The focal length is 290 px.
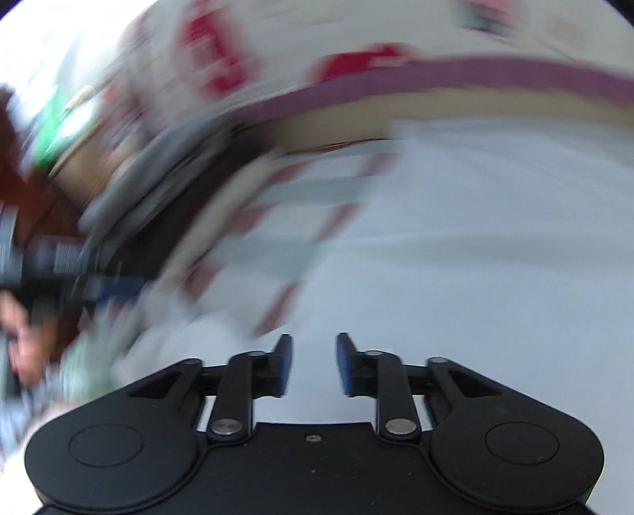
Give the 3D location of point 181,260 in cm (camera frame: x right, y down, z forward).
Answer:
(-19.3, -1.8, 39.3)

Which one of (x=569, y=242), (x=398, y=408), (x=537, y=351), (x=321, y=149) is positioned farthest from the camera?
(x=321, y=149)

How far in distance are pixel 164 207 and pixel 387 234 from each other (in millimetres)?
297

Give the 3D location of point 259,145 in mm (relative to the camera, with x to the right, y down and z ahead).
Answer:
(-100, -224, 474)

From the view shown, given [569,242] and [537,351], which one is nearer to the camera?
[537,351]

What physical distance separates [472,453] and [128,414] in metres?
0.075

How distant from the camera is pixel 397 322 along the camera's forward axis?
0.770 ft

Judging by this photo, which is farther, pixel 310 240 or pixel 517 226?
pixel 310 240

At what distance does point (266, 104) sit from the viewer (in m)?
0.515

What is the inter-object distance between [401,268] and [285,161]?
364mm

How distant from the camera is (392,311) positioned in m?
0.244

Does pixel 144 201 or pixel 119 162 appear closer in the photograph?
pixel 144 201

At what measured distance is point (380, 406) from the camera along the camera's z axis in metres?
0.064

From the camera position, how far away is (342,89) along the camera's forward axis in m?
0.416

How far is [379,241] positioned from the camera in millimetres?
309

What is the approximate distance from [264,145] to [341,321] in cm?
36.9

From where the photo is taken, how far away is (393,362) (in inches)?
3.55

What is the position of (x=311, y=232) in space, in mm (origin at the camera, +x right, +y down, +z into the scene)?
(-6, -53, 376)

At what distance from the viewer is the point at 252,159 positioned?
472mm

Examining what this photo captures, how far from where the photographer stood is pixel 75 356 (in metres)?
0.428

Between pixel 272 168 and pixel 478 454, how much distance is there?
531 millimetres

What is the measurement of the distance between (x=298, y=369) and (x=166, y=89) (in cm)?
73.1

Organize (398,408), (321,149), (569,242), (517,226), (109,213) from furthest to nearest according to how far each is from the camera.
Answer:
(321,149), (109,213), (517,226), (569,242), (398,408)
